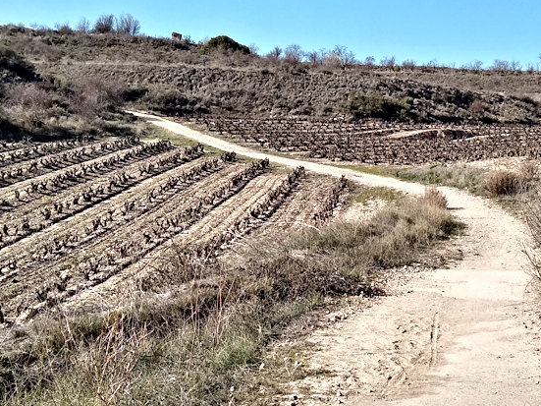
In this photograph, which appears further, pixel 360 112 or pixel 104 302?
pixel 360 112

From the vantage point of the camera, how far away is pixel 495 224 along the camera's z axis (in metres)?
14.7

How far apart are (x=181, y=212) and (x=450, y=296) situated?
10469 mm

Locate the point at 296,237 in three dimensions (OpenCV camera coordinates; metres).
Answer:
(0.53, 0.69, 13.41)

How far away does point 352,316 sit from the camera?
27.0ft

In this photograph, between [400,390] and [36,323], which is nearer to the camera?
[400,390]

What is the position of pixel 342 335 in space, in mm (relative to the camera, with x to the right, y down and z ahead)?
(807, 1481, 7388)

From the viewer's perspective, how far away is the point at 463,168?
23.6m

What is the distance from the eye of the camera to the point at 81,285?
11.1 meters

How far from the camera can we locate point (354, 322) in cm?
791

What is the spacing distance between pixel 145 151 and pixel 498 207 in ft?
59.8

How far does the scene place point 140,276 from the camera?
35.5 feet

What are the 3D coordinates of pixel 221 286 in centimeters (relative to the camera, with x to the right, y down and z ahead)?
(-61, 106, 852)

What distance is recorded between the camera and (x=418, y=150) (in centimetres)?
3281

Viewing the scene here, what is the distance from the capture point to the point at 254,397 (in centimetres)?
542

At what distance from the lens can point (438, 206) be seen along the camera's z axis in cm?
1546

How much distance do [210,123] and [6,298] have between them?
35216 millimetres

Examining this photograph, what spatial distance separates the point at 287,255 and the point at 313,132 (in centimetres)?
3118

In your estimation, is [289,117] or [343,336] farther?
[289,117]

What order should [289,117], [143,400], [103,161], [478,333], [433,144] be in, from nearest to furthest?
[143,400] < [478,333] < [103,161] < [433,144] < [289,117]

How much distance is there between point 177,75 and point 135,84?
4235mm

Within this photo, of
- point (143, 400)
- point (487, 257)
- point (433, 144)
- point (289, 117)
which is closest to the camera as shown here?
point (143, 400)

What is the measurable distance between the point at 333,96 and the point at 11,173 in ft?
123
